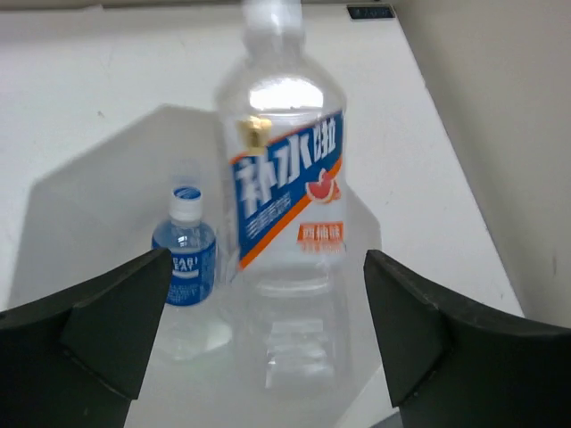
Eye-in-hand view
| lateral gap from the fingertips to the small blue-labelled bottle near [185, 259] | left 8.1 cm |
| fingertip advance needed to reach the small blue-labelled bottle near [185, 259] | 9.1 cm |
